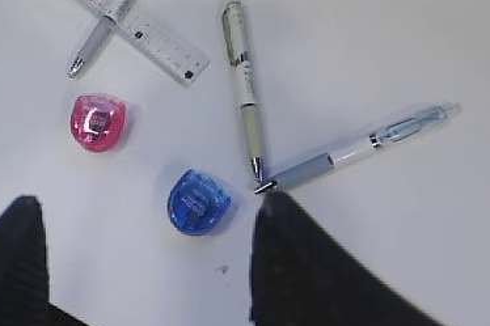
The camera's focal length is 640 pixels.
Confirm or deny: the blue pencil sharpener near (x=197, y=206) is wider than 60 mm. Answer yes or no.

no

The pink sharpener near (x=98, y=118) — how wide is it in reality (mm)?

approx. 38 mm

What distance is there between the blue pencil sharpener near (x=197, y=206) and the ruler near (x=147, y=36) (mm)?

approx. 140 mm

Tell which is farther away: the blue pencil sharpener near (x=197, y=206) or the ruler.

the ruler

